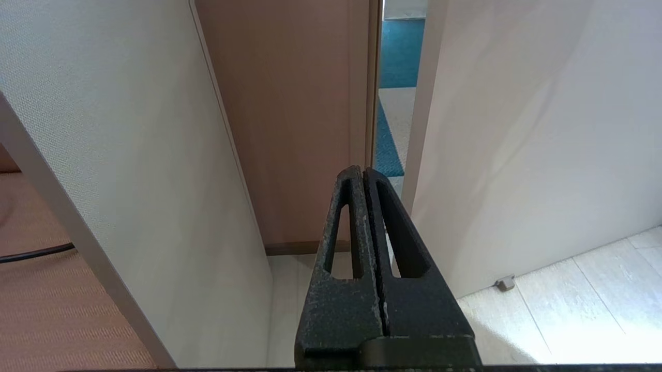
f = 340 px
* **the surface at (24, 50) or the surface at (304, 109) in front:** surface at (24, 50)
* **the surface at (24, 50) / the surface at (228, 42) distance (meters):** 0.464
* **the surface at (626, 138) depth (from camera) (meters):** 0.600
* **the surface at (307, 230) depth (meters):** 1.015
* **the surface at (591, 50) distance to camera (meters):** 0.448
